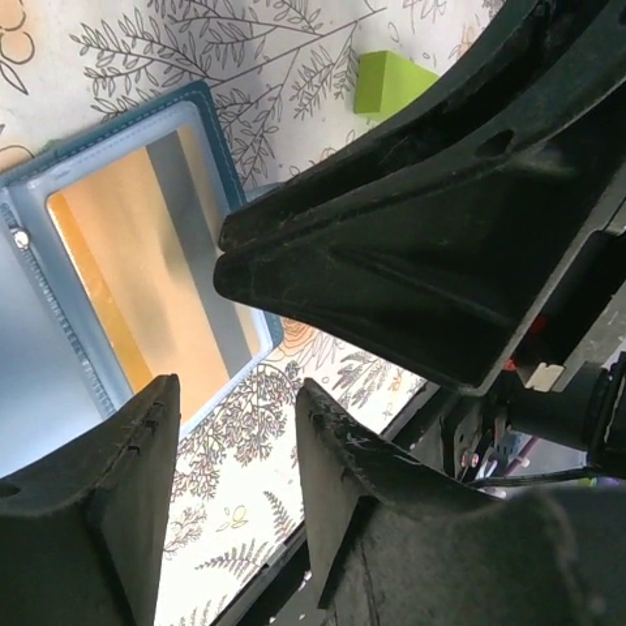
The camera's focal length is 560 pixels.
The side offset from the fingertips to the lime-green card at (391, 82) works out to six centimetres to the right.
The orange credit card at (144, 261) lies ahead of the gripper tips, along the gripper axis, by four centimetres.
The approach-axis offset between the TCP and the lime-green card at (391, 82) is fourteen centimetres.
